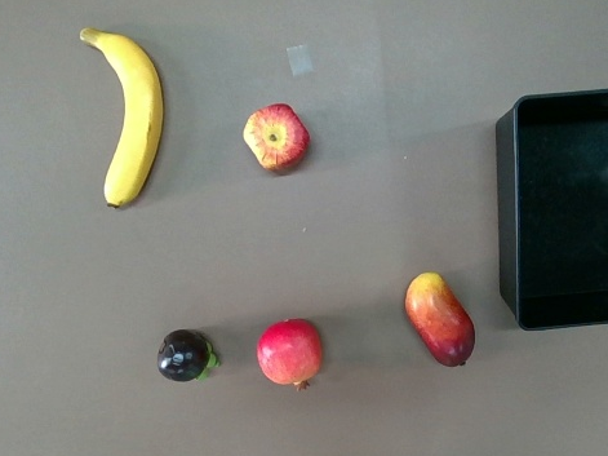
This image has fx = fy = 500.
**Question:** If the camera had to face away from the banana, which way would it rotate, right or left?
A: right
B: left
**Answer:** A

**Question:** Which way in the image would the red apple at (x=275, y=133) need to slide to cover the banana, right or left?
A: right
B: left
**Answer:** B

